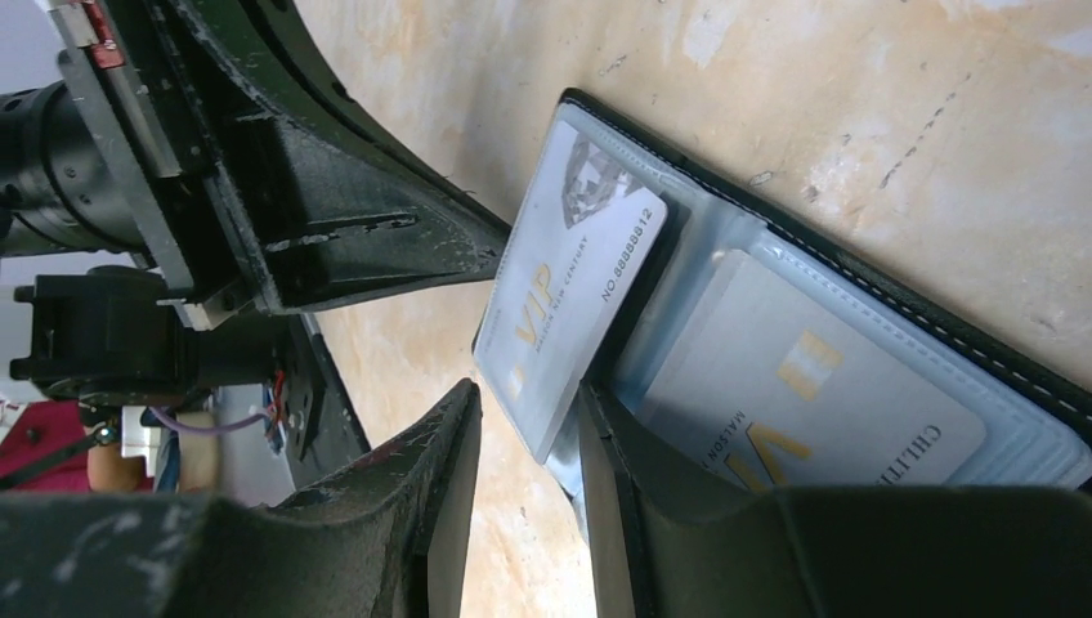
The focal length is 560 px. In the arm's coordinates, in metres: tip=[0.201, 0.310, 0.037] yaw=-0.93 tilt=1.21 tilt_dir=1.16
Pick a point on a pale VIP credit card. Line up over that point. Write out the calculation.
Pale VIP credit card: at (589, 222)
Spot straight below the gripper: (553, 388)
Offset right in the picture ≈ 0.016 m
Offset up in the picture ≈ 0.043 m
Picture right, in the arm's axes = (cos(yaw), sin(yaw)) = (cos(-0.93), sin(-0.93)) = (0.598, -0.802)
Picture up, in the arm's axes = (-sin(yaw), cos(yaw)) = (0.802, 0.598)
Move = offset right × picture right + offset up × picture up = 0.016 × (0.598, -0.802) + 0.043 × (0.802, 0.598) = (0.044, 0.013) m
Target = tip + move = (0.201, 0.310) + (0.044, 0.013) = (0.245, 0.323) m
Distance to move = √(0.044² + 0.013²) = 0.046 m
Already lined up (within 0.02 m)? 0.046 ≥ 0.02, so no
